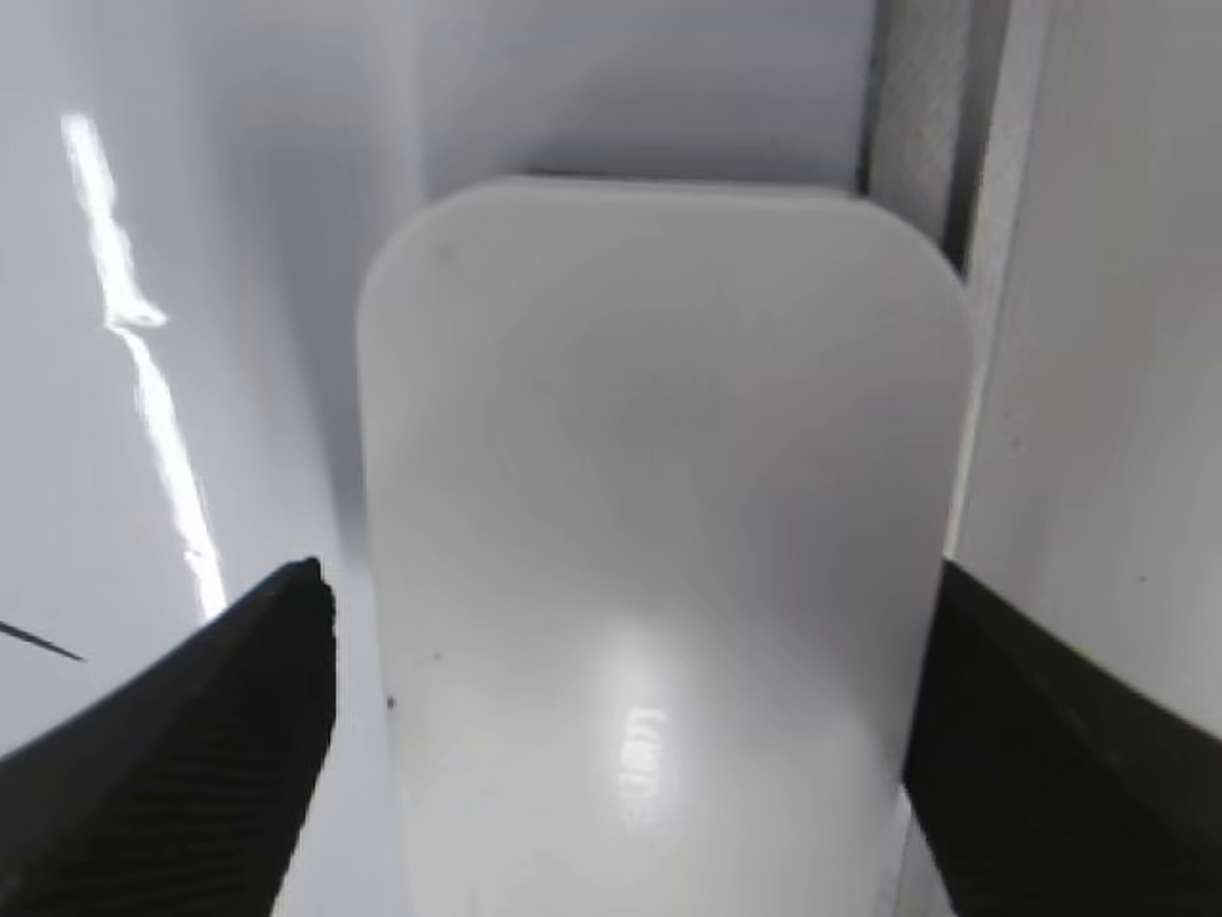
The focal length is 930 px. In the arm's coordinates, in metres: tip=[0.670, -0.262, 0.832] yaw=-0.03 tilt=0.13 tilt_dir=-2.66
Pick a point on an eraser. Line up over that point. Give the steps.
Eraser: pixel (659, 518)
Spot straight below the gripper: (606, 620)
Error right in the image: about 0.006 m
Error up in the image: about 0.024 m
Image right, in the arm's axes = (cos(yaw), sin(yaw)) = (cos(-0.03), sin(-0.03)) = (1.000, -0.030)
Image up, in the arm's axes = (-sin(yaw), cos(yaw)) = (0.030, 1.000)
Move = error right * image right + error up * image up = 0.006 * (1.000, -0.030) + 0.024 * (0.030, 1.000) = (0.007, 0.024) m
New position = tip + move = (0.670, -0.262) + (0.007, 0.024) = (0.677, -0.238) m
Length of the move = sqrt(0.007^2 + 0.024^2) = 0.025 m
Lined up before the move (within 0.02 m)? 0.025 >= 0.02, so no
